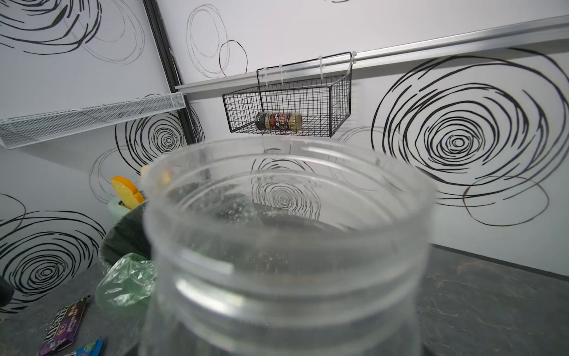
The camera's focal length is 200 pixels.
Input: Give me the range from the camera to the spot at (348,141). Report lengths in mm.
Output: 558
Input: Camera distance of the spot at (239,342) in mm?
Output: 62
Input: Checking: how far is the spot at (501,165) from my camera right now in mm?
Output: 405
Input: Would you say the spot at (449,218) sits under 300 mm away from the camera?
Output: No
Input: camera to the spot at (461,19) longer than camera to the spot at (370,97)?
Output: No
Input: Less than 180 mm from the camera: is that where the spot at (505,171) is?
Output: No
Input: how far apart the spot at (348,141) and the spot at (449,218)
Report lengths in mm.
Output: 302
Input: how far is the spot at (370,97) from the spot at (461,19) in real life
Report lengths in mm.
Output: 185
